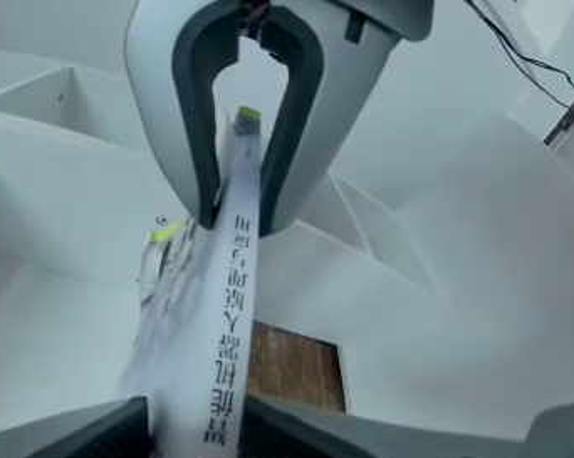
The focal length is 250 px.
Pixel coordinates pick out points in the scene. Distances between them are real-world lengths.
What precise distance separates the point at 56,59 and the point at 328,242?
1.804 ft

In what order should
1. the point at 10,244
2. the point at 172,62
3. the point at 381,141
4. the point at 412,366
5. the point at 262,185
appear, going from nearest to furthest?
the point at 172,62
the point at 262,185
the point at 10,244
the point at 412,366
the point at 381,141

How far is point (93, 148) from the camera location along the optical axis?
21.2 cm

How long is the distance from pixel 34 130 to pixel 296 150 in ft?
0.916

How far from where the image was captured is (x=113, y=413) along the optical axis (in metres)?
0.065

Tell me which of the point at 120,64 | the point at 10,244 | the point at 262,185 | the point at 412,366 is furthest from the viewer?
the point at 412,366

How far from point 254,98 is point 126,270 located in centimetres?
41.2

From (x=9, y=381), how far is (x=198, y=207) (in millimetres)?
300

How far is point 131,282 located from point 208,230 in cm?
26.1

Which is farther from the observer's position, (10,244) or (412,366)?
(412,366)

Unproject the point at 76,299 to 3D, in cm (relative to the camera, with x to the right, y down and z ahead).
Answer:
(-26.9, 8.6, 24.1)

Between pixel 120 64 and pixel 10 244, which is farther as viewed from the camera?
pixel 120 64

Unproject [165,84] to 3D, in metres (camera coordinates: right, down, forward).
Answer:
(-0.042, -0.058, 0.086)

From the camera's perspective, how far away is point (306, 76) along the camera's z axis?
99 millimetres

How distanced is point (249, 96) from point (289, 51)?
0.442 metres

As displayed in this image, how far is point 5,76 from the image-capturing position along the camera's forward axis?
297mm

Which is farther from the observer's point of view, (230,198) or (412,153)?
(412,153)

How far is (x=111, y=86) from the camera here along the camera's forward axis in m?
0.387

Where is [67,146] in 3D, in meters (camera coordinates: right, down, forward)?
(-0.219, -0.101, 0.200)

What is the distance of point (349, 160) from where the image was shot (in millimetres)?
651

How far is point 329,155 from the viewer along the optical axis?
0.110m

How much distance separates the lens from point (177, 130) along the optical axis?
9.3 cm

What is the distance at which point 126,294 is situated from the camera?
0.973 ft
